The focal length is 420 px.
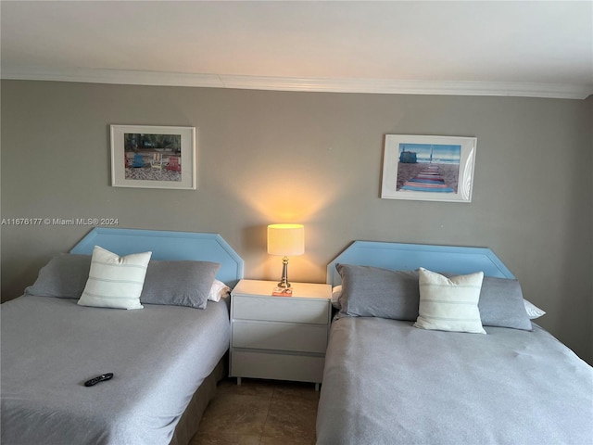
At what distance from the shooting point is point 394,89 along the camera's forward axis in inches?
117

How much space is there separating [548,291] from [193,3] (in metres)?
2.97

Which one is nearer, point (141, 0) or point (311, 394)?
point (141, 0)

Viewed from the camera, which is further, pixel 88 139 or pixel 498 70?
pixel 88 139

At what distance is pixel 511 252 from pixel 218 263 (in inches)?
84.7

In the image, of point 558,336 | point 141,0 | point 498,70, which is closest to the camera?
point 141,0

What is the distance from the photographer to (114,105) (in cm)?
315

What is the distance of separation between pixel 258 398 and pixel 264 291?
0.69 meters

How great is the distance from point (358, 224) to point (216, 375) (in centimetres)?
145

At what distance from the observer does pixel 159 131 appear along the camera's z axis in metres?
3.13

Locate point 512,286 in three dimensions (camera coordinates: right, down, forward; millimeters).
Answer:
(1402, 411, 2705)

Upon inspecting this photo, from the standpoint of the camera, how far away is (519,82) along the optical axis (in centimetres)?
285

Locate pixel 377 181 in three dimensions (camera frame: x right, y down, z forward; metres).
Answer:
(0.60, -0.30, 3.08)

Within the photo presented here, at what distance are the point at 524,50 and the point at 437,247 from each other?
139 cm

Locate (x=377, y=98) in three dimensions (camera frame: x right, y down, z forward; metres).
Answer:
(0.59, -0.89, 3.01)

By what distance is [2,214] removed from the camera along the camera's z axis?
3.30 m

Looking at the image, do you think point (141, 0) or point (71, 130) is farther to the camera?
point (71, 130)

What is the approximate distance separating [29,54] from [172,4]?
1532 mm

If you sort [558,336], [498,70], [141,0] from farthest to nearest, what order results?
[558,336], [498,70], [141,0]

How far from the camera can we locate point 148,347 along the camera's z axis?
2.07m

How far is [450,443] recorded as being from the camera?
1.44m

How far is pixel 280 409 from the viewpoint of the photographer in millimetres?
2609

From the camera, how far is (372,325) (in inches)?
96.9
